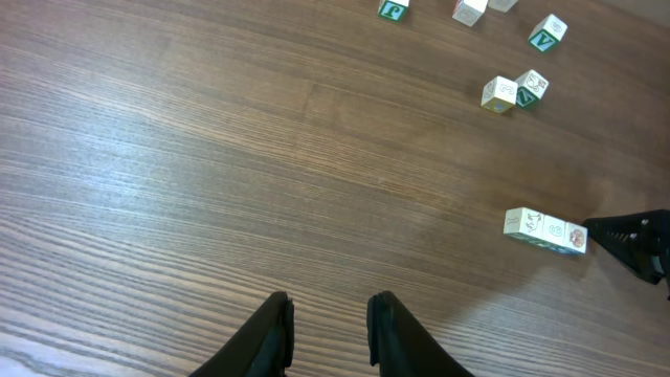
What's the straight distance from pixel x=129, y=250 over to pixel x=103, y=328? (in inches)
about 2.8 inches

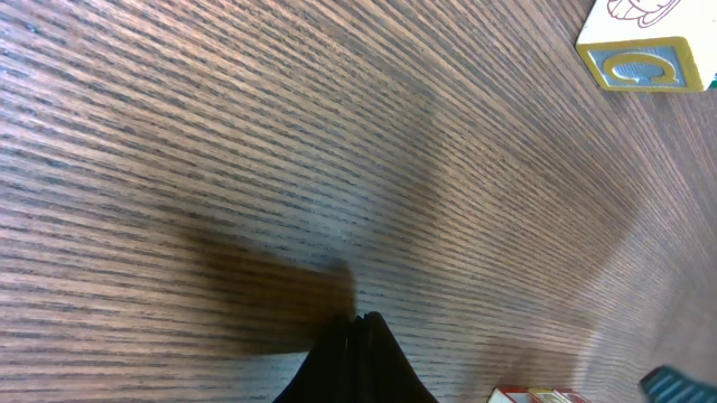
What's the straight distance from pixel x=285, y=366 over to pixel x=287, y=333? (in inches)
about 0.4 inches

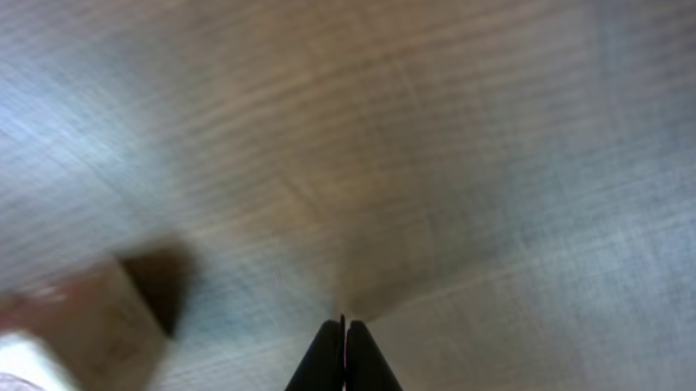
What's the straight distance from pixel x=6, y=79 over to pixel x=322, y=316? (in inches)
about 3.5 inches

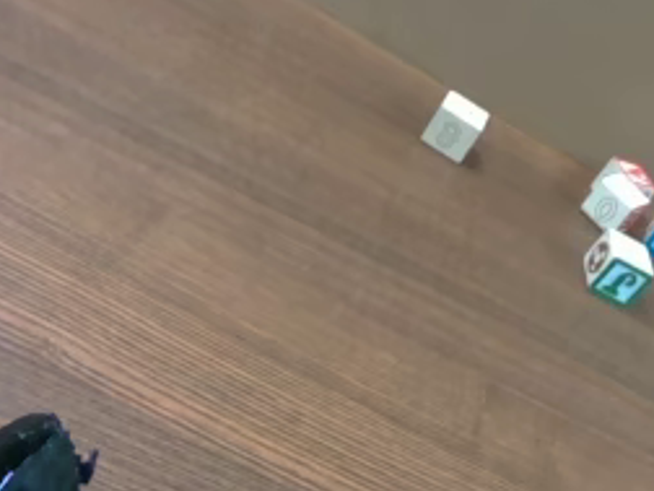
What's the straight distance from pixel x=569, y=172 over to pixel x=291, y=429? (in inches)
about 14.0 inches

